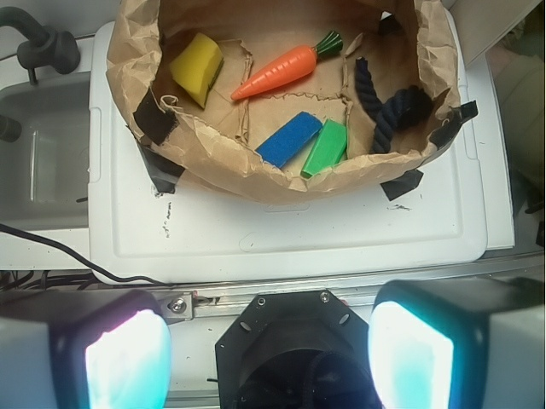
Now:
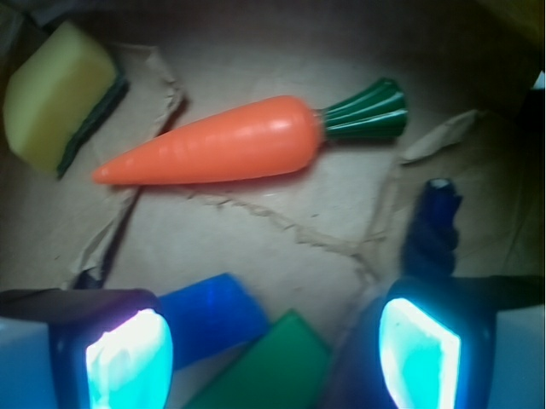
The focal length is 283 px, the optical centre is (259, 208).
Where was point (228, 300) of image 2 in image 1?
[306, 119]
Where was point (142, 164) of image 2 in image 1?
[255, 84]
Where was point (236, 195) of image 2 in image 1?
[288, 91]
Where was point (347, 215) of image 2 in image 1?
[332, 84]
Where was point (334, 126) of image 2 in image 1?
[320, 51]
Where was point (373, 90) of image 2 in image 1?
[329, 35]
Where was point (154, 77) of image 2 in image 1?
[236, 53]
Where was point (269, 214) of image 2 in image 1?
[303, 94]
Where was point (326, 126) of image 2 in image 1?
[317, 52]
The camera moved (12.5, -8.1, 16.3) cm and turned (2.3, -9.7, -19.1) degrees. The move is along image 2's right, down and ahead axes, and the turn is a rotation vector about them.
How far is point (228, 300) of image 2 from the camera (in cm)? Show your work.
Match in image 1: (306, 119)
Lens distortion: small
Without the rotation = (306, 119) rotated by (-2.3, 9.7, 19.1) degrees = (382, 156)
Parallax in x = 382 - 228 = 154 px
Pixels from centre = 382 - 259 = 123 px
Depth = (focal length * move right - pixels from centre * move ahead) / parallax = (283 * 12.5 - 123 * 16.3) / 154 = (3537.5 - 2004.9) / 154 = 1532.6 / 154 = 10.0 cm
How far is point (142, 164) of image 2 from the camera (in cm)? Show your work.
Match in image 1: (255, 84)
Lens distortion: small
Without the rotation = (255, 84) rotated by (-2.3, 9.7, 19.1) degrees = (342, 108)
Parallax in x = 342 - 142 = 200 px
Pixels from centre = 342 - 259 = 83 px
Depth = (focal length * move right - pixels from centre * move ahead) / parallax = (283 * 12.5 - 83 * 16.3) / 200 = (3537.5 - 1352.9) / 200 = 2184.6 / 200 = 10.9 cm
